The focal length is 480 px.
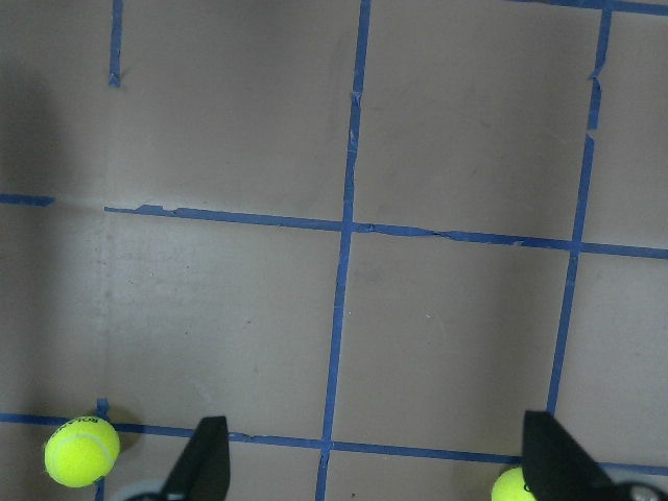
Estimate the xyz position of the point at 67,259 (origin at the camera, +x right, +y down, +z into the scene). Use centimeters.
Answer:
(-28.2, 1.3, 49.8)

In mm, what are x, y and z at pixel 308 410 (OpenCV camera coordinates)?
(-34, 175, 517)

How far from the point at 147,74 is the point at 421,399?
434 millimetres

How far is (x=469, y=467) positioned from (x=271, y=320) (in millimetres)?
267

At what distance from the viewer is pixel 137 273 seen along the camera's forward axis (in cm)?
50.0

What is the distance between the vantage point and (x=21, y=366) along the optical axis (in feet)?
1.68

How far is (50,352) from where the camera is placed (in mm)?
511

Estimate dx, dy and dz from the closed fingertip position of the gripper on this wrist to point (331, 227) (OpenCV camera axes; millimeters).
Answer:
(-20, -81, 333)

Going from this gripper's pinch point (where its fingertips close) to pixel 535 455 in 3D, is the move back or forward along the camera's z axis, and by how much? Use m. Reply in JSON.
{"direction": "back", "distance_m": 0.023}

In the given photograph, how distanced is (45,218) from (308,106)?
0.29 metres

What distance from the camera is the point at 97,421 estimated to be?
1.614 feet

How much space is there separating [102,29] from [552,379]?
1.903 ft

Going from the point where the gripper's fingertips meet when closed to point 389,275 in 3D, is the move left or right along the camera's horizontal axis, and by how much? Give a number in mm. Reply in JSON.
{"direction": "right", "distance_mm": 40}

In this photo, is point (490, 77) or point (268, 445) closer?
point (490, 77)

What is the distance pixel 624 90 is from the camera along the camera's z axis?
474 mm

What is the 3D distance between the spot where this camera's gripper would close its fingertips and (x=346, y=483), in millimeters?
418

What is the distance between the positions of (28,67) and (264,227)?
281 millimetres

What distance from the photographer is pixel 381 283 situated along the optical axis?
499 mm

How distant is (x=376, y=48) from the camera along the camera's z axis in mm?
471

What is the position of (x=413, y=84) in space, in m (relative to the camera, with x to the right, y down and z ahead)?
(0.072, -0.161, 0.475)

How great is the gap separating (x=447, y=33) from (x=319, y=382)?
0.38 m

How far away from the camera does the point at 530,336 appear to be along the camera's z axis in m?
0.51

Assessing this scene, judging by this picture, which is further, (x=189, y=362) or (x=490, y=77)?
(x=189, y=362)

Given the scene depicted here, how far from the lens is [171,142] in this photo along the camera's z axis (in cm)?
48.3

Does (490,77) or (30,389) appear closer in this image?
(490,77)
